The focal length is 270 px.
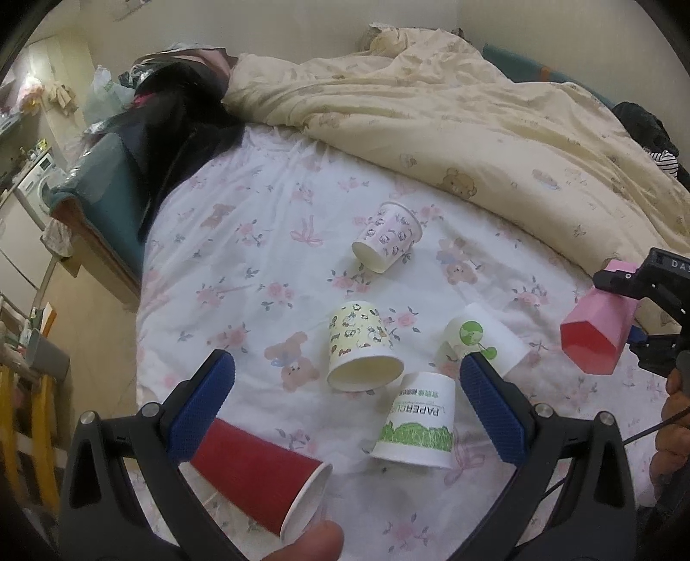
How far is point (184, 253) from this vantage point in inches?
13.80

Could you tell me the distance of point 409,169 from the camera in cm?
41.4

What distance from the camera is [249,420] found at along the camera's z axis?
232mm

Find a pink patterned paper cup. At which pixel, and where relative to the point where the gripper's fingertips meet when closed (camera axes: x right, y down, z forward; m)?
(388, 237), offset (0.049, -0.080, 0.172)

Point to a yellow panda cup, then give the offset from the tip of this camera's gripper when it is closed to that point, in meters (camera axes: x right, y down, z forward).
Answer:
(360, 350), offset (0.012, 0.025, 0.079)

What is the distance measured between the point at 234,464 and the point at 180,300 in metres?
0.236

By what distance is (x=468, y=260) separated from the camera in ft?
1.095

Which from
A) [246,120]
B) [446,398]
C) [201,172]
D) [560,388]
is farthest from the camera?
[246,120]

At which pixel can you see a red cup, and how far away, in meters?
(259, 479), 0.143 meters

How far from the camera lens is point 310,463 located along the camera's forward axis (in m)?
0.166

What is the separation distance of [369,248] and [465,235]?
0.506 ft

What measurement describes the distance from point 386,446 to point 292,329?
16.6 centimetres

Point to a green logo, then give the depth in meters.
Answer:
[471,333], 0.230 meters

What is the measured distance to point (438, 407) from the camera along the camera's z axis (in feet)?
0.615

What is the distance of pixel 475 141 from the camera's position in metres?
0.371

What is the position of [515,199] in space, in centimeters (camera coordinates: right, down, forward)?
(24.6, -11.3, 31.9)

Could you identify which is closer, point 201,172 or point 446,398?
point 446,398

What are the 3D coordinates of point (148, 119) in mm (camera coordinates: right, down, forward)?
(-423, -334, 370)

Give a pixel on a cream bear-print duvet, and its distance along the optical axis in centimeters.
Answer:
(431, 108), 50.2 centimeters

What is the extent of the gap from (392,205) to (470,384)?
25.8 cm

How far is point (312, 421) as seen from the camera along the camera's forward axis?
0.234 m

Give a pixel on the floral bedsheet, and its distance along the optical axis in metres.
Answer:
(259, 259), 0.349 metres

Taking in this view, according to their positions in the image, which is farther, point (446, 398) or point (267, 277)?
point (267, 277)
